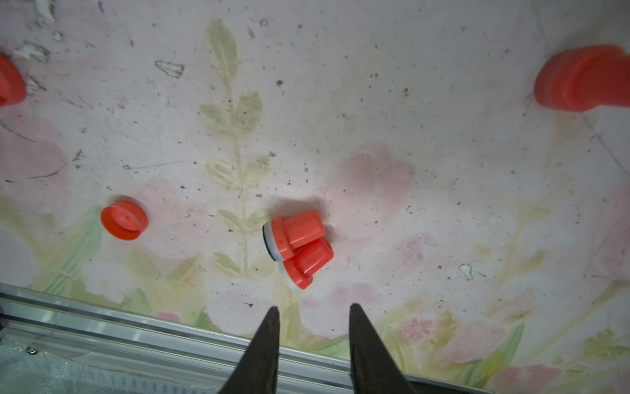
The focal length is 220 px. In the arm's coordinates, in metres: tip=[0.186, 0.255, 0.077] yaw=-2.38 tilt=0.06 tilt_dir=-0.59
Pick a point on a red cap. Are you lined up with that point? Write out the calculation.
Red cap: at (123, 216)
Spot straight below the gripper: (314, 243)
Offset right in the image ~ -0.135 m
Offset up in the image ~ 0.008 m
Image right, in the arm's axes = (cos(yaw), sin(yaw)) = (cos(-2.38), sin(-2.38)) = (-0.724, -0.690)
Image up, in the arm's axes = (-sin(yaw), cos(yaw)) = (0.690, -0.724)
Move = offset right * image right + offset up * image up = -0.135 * (-0.724, -0.690) + 0.008 * (0.690, -0.724) = (0.103, 0.087) m
Target = tip + move = (0.186, 0.255) + (0.103, 0.087) = (0.289, 0.342) m
Length of the move = sqrt(0.103**2 + 0.087**2) = 0.135 m
Lined up (within 0.02 m)? 0.135 >= 0.02, so no
